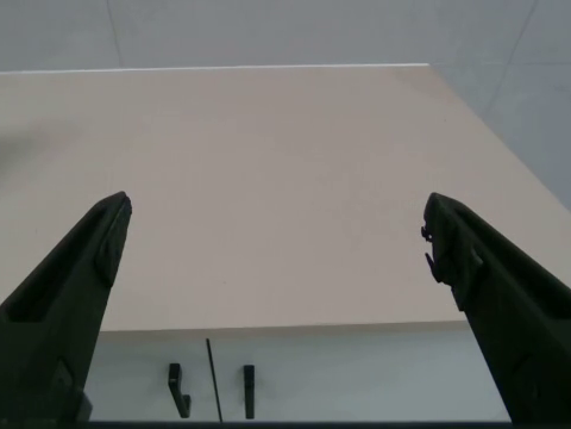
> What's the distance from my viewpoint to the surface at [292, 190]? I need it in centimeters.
It's 44.9 centimeters away.
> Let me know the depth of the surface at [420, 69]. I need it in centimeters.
Its depth is about 68.9 centimeters.
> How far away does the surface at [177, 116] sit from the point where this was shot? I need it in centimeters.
It's roughly 54.7 centimeters from the lens.
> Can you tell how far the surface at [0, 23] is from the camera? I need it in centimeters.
Close to 67.2 centimeters.
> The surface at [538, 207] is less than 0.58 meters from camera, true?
Yes.
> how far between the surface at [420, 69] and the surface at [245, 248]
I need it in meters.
Approximately 0.497 meters.
